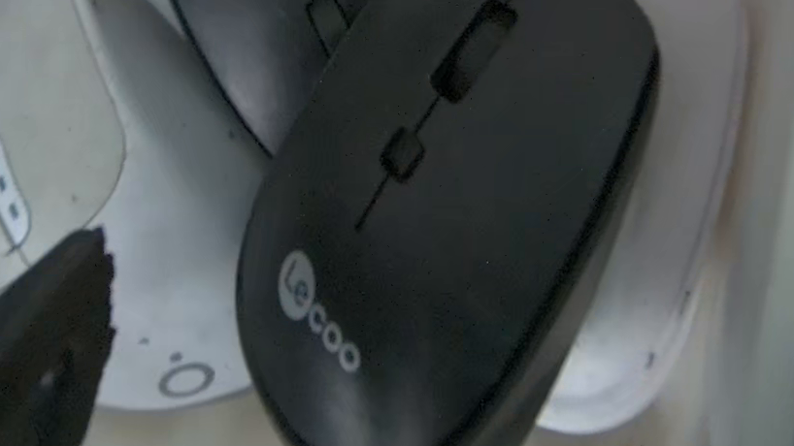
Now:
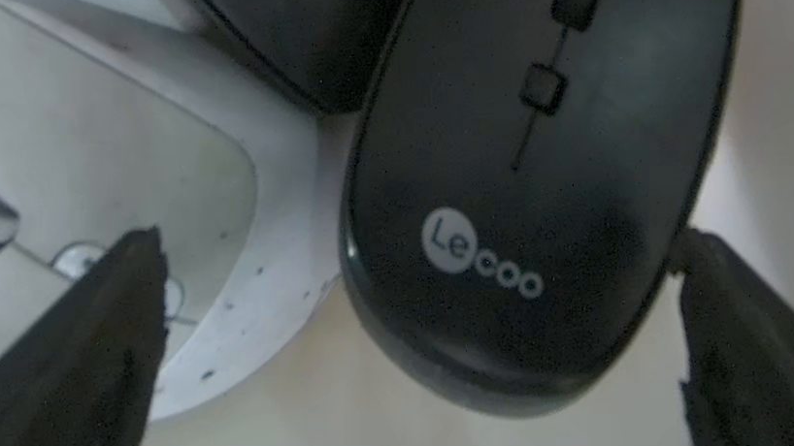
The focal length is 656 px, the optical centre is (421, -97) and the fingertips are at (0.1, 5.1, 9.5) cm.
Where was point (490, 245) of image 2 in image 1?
[323, 301]
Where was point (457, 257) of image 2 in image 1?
[298, 304]
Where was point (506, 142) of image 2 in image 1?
[356, 201]
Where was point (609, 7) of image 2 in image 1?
[489, 81]
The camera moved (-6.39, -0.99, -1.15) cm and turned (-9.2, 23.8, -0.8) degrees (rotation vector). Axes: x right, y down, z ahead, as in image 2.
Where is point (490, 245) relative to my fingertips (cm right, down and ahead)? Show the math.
Same point in image 1: (323, 301)
Lens distortion: small
With the camera's turn undone = (323, 301) rotated by (9.2, -23.8, 0.8) degrees = (24, 214)
Shift in x = 24 - 490 = -466 px
Pixels from centre = 24 - 421 = -397 px
Depth = (focal length * move right - pixels from centre * move ahead) / shift = (656 * (-6.39) - (-397) * (-1.15)) / (-466) = (-4191.84 - 456.55) / (-466) = -4648.39 / (-466) = 10.0 cm
Right of the camera: about 1.1 cm
Down from the camera: about 4.9 cm
From the fingertips = (right, down, depth) - fingertips = (1.1, 4.9, 10.0) - (0.1, 5.1, 9.5) = (1.0, -0.2, 0.5) cm
If I closed now, would that point be between the fingertips? maybe
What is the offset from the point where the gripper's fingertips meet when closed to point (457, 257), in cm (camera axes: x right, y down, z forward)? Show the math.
Same point in image 1: (298, 304)
Lens distortion: small
With the camera's turn undone = (298, 304) rotated by (9.2, -23.8, 0.8) degrees = (-7, 223)
Shift in x = -7 - 457 = -464 px
Pixels from centre = -7 - 421 = -428 px
Depth = (focal length * move right - pixels from centre * move ahead) / shift = (656 * (-6.39) - (-428) * (-1.15)) / (-464) = (-4191.84 - 492.2) / (-464) = -4684.04 / (-464) = 10.1 cm
Right of the camera: about 0.6 cm
Down from the camera: about 5.1 cm
From the fingertips = (right, down, depth) - fingertips = (0.6, 5.1, 10.1) - (0.1, 5.1, 9.5) = (0.5, 0.0, 0.6) cm
If I closed now, would that point be between the fingertips? maybe
